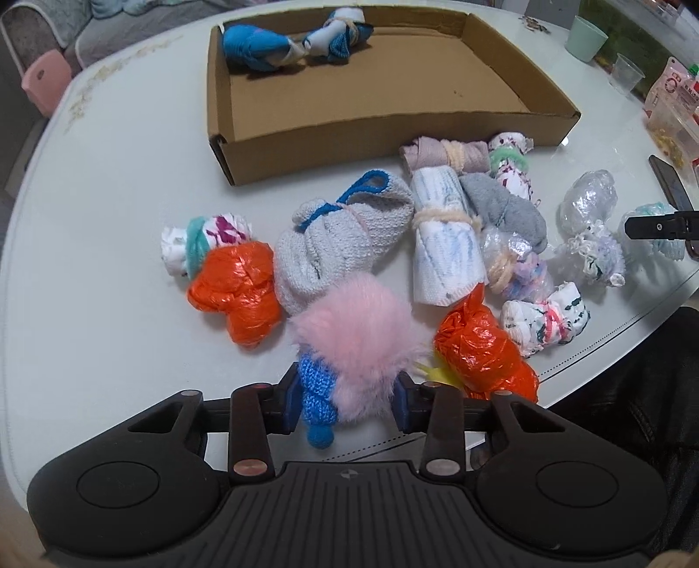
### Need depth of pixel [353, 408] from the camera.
12.5 cm

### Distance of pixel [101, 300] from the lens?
18.5 cm

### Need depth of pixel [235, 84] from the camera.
25.9 cm

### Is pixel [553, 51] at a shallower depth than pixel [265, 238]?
No

